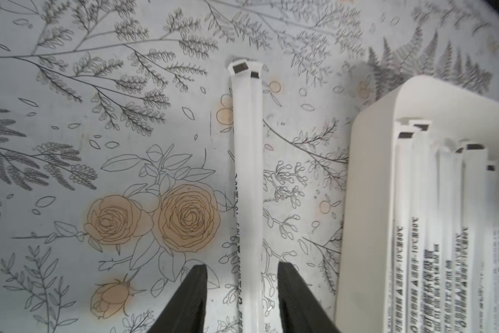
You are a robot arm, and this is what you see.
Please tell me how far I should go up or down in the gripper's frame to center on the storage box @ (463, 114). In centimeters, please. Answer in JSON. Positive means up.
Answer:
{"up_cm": 5.1}
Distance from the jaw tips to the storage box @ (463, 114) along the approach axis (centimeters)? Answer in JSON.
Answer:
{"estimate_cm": 8.7}
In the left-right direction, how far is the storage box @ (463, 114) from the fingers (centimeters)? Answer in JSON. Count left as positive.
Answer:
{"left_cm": -17.3}
